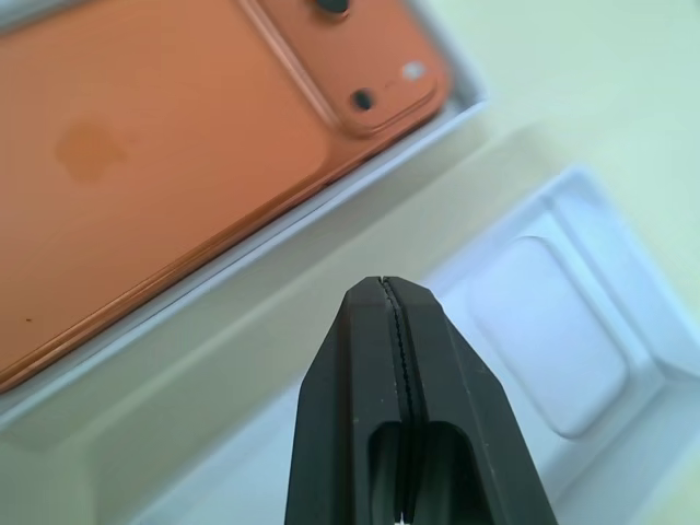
- Camera-to-surface at [521, 143] range (m)?
- About 0.174 m.
- Determine whether the surface at [37, 459] or the surface at [383, 341] is closer to the camera.
- The surface at [383, 341].
- What's the depth to the surface at [152, 408] (m)?
- About 0.129 m.
- In this picture, how far from the camera is the surface at [205, 485] (m)?
- About 0.128 m.
- Checking: how far is the surface at [585, 193] from my camera right now (m)?
- About 0.170 m.
- How far does the camera sit from the surface at [166, 386] (m)?
- About 0.130 m.
